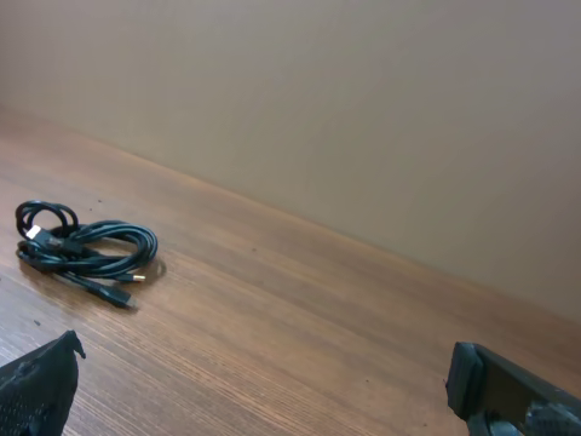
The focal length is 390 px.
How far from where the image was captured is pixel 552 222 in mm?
543

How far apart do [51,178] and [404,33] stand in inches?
21.45

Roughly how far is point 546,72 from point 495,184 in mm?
149

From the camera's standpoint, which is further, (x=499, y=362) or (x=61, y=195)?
(x=61, y=195)

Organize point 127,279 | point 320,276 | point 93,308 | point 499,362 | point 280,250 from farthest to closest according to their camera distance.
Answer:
point 280,250 → point 320,276 → point 127,279 → point 93,308 → point 499,362

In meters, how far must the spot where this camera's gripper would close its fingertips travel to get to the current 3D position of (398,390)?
0.312

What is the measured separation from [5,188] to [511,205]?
691 millimetres

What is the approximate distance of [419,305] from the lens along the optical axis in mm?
505

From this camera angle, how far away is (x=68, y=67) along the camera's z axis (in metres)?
0.736

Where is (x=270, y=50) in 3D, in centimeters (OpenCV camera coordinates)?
(-3.1, -25.7, 59.8)

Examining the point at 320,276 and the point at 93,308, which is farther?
the point at 320,276

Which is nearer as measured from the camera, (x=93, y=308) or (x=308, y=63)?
(x=93, y=308)

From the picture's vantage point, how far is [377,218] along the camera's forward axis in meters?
0.625

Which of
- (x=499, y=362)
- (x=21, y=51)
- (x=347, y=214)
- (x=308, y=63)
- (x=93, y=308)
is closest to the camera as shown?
(x=499, y=362)

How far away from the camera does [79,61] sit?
72.3cm

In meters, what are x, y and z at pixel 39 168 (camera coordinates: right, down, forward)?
(-0.390, -0.076, 0.585)

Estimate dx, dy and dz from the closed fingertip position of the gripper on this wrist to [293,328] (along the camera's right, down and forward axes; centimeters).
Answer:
(0.8, 7.9, 30.8)

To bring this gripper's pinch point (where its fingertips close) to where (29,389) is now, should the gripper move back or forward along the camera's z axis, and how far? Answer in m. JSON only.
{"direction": "back", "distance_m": 0.021}

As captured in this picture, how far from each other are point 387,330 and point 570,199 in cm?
30.9

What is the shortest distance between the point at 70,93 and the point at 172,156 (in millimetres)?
258

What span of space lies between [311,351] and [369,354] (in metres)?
0.063

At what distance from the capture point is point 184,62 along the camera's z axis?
2.137 feet

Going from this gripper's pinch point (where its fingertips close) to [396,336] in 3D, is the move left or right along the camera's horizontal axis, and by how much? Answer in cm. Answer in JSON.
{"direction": "right", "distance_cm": 12.0}

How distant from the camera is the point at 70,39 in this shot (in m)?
0.714

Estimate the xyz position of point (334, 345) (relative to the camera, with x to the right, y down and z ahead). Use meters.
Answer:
(0.044, 0.128, 0.396)

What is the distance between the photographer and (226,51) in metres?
0.621

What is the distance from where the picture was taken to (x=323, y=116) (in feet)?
1.976
